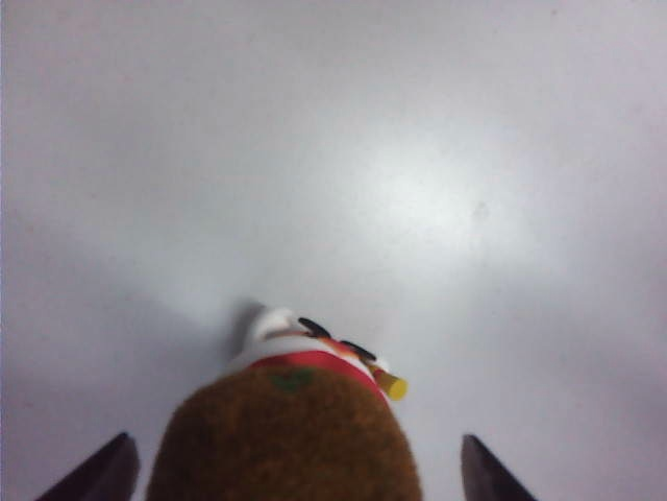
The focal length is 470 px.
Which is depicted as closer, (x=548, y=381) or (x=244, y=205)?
(x=244, y=205)

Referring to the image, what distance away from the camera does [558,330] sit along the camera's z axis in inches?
7.23

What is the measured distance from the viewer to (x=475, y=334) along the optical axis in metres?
0.177

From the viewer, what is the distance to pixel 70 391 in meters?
0.151

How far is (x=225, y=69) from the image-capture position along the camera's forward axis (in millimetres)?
156

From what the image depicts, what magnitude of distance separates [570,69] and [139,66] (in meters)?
0.154

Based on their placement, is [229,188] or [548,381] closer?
[229,188]

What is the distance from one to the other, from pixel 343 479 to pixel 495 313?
0.123 meters

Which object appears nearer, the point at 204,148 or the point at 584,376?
the point at 204,148

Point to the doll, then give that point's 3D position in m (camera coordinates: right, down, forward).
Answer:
[314,350], at (-0.008, 0.028, 0.133)

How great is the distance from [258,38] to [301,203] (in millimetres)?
56

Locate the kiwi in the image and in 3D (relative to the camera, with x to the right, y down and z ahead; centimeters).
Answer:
(287, 439), at (-0.9, 2.9, 7.3)

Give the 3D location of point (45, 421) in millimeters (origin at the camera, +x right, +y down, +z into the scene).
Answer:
(-94, 54, 150)

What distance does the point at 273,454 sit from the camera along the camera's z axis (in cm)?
7.1

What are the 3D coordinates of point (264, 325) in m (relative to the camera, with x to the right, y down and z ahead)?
(-0.026, 0.024, 0.155)

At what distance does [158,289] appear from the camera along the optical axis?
155 mm

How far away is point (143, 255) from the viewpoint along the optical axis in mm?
154

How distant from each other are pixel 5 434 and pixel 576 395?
20.1cm

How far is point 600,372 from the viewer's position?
188 millimetres
